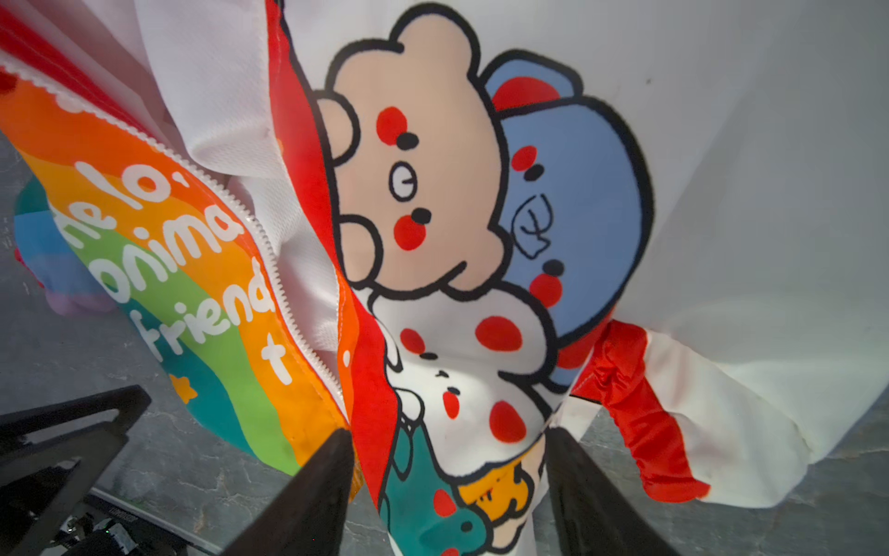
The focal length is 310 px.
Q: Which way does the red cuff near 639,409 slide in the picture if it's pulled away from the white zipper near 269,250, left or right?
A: right
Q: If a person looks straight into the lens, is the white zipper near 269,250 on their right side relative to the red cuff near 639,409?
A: yes
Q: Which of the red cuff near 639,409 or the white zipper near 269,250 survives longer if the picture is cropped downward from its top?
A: the red cuff
